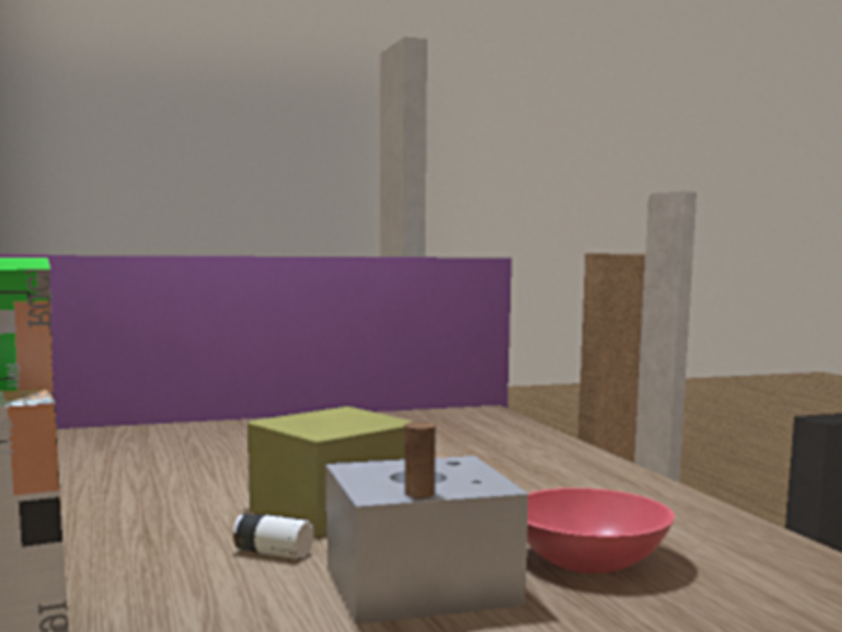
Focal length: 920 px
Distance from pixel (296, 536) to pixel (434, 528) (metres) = 0.13 m
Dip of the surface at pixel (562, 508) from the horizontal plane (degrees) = 60 deg
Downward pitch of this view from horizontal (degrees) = 5 deg
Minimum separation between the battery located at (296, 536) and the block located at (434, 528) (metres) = 0.02 m
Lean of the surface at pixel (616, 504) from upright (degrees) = 25 deg
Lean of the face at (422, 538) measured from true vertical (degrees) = 0 deg
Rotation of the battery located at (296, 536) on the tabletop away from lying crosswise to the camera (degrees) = 22 deg
